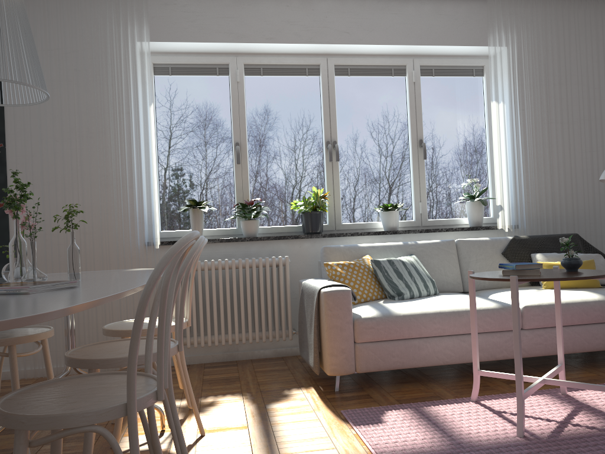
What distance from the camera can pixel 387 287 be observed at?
3485mm

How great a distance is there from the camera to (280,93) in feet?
14.3

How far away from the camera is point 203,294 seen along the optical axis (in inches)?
157

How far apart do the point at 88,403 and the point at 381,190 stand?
354 cm

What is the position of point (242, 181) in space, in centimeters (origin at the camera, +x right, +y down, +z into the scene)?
(-49, -45, 426)

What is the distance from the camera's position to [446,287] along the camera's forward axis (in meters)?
3.86

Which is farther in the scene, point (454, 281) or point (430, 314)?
point (454, 281)

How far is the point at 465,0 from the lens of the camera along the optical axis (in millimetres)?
4380

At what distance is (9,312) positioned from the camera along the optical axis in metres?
0.95

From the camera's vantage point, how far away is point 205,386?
10.8 ft

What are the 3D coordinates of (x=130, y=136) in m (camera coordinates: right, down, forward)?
(-1.26, -0.73, 3.84)

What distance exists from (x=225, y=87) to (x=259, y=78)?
291mm

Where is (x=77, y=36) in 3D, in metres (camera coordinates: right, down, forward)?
(-1.63, -1.44, 3.79)

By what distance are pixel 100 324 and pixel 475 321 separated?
260 centimetres

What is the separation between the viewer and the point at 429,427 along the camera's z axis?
2371 millimetres

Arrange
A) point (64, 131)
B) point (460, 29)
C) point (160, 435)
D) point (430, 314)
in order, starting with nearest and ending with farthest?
point (160, 435), point (430, 314), point (64, 131), point (460, 29)

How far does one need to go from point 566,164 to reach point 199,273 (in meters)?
3.17

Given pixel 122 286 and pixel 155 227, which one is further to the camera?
pixel 155 227

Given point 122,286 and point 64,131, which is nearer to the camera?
point 122,286

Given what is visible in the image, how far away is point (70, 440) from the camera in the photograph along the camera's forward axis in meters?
2.46

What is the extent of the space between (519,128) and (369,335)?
7.95 ft

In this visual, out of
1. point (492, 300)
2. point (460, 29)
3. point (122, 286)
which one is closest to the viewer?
point (122, 286)

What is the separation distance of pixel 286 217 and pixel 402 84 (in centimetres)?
154
